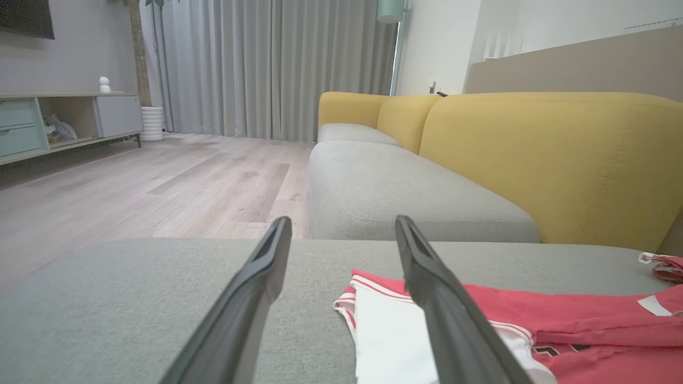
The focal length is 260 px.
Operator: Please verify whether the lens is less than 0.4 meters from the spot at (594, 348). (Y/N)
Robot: Y
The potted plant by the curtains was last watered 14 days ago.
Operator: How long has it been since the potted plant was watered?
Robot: 14 days
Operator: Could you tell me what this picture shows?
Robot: A two-fingered gripper reaches over a grey seat with a red and white garment on it, in a living room with a yellow-backed sofa, grey curtains and a low cabinet.
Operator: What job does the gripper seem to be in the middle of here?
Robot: Picking up or folding clothing
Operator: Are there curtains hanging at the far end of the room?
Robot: Yes, long grey curtains hang there.
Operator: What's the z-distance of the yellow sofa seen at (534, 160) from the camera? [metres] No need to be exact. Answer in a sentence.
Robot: I'd estimate 0.75 meters.
